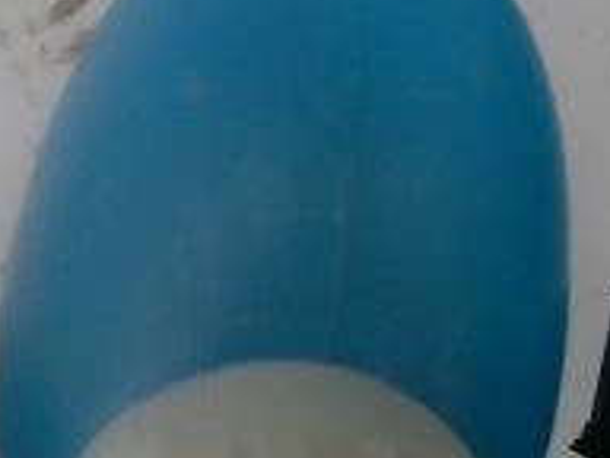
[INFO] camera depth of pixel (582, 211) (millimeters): 236
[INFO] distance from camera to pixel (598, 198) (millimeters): 235
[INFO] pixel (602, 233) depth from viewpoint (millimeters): 239
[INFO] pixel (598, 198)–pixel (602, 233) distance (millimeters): 12
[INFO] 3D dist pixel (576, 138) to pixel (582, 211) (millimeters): 24
